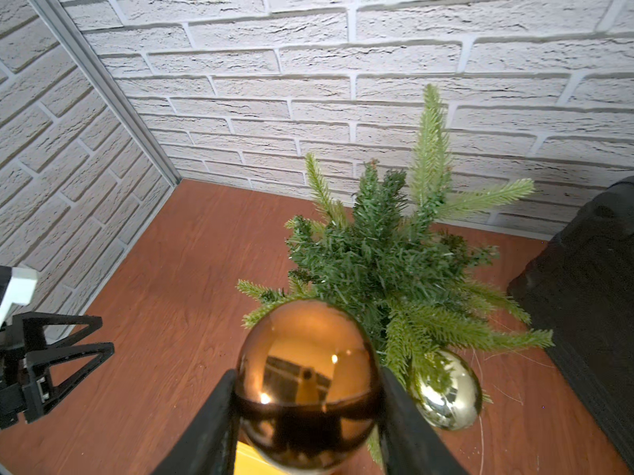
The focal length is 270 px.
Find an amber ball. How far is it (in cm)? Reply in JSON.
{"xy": [308, 384], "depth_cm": 7.2}
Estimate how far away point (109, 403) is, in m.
0.528
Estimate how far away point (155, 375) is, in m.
0.541
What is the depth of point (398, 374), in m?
0.205
